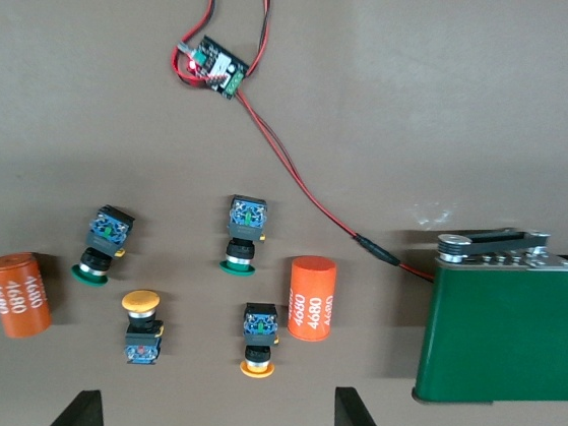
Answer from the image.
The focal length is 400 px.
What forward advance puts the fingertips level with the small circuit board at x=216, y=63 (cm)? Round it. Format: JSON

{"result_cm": 21}

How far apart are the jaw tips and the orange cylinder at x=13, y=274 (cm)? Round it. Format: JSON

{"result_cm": 32}

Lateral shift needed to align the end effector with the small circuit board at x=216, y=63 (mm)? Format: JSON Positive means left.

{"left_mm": 17}

